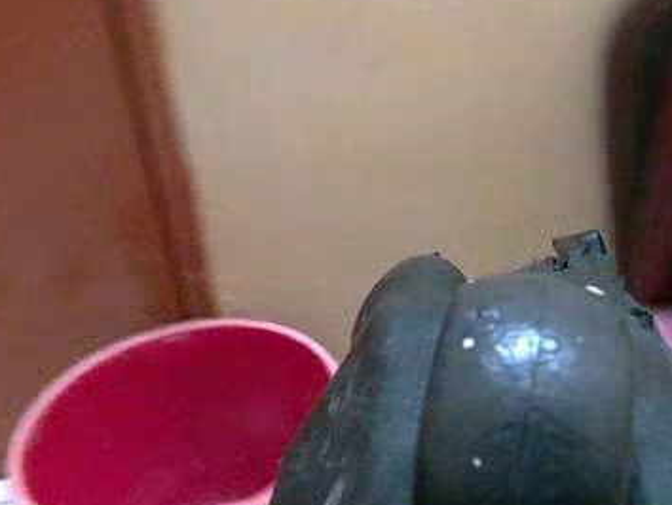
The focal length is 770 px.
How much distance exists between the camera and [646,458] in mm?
60

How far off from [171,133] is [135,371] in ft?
0.82

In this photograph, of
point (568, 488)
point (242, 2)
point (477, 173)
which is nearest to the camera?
point (568, 488)

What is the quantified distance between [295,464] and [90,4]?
0.71m

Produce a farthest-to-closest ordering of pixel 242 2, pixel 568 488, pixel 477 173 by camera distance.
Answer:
pixel 477 173 > pixel 242 2 > pixel 568 488

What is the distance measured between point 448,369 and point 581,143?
2.508ft

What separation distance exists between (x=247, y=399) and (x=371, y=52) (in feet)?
1.32

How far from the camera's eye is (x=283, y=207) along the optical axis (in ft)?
2.69

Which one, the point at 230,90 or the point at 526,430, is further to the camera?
the point at 230,90

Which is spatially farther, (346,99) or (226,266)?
(226,266)

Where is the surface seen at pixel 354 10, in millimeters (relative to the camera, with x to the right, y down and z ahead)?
(17, -219, 697)

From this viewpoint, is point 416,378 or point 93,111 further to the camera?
point 93,111

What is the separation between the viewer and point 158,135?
30.68 inches

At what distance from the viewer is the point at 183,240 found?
847mm

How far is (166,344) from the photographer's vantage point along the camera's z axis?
84.1cm

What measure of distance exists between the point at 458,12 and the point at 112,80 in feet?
1.07

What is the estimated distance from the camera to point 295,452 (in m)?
0.07

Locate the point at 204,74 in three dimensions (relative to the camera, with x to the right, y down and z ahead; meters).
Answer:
(-0.121, -0.166, 0.740)

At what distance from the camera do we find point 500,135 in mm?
769

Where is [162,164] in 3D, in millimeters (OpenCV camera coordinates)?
(-170, -89, 797)

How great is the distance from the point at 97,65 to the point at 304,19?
0.20m

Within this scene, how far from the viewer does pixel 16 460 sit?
0.72 meters

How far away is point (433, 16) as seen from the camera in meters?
0.70
